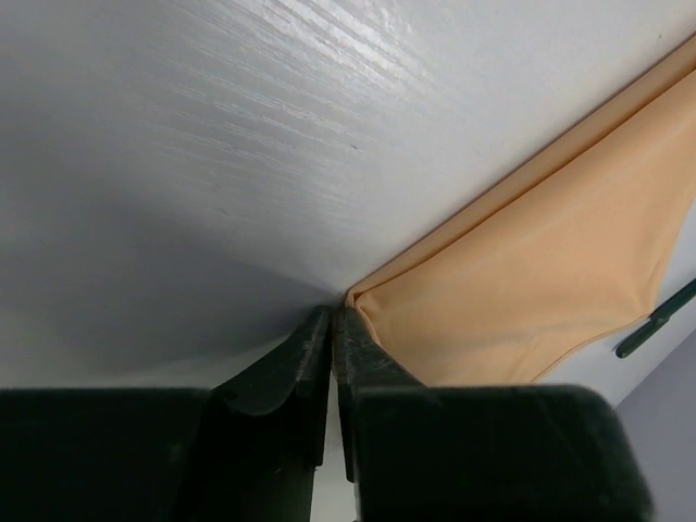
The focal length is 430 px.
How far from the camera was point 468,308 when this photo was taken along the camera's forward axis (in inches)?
7.68

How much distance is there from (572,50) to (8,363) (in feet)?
0.599

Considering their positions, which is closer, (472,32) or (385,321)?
(472,32)

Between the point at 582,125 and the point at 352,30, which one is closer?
the point at 352,30

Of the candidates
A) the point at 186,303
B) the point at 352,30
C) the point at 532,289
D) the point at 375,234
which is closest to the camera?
the point at 352,30

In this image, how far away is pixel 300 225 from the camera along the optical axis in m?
0.121

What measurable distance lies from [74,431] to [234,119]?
0.071 metres

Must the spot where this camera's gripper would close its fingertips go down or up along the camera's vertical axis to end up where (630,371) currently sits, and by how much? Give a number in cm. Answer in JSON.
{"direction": "down", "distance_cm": 13.0}

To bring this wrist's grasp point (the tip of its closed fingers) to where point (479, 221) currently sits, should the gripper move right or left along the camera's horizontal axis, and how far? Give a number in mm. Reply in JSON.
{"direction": "right", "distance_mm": 55}

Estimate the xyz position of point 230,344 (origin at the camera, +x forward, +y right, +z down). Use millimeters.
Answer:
(135, -39, 24)

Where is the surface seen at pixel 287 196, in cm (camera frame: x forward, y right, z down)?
(11.3, -1.7, -1.9)

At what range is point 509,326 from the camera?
235mm

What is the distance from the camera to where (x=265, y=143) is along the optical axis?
100 millimetres

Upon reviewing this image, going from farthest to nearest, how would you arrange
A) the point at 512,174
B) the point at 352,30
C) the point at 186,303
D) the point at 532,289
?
the point at 532,289
the point at 512,174
the point at 186,303
the point at 352,30

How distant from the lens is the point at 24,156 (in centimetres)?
7.7

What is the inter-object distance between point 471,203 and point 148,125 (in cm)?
11.3

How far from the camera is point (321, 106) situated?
0.335ft

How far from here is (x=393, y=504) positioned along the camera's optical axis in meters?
0.036

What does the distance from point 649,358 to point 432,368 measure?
684 millimetres

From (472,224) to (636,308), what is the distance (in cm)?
26.0

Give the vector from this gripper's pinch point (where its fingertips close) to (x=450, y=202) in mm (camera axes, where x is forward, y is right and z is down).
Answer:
(1, 41, -39)

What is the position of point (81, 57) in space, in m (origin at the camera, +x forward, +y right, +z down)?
(0.073, -0.047, -0.036)

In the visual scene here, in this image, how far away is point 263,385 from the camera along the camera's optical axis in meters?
0.089

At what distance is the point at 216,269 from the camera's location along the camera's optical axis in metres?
0.115

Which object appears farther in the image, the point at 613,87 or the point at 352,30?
the point at 613,87

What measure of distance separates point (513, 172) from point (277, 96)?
4.01 inches

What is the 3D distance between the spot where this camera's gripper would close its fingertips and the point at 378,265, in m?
0.023
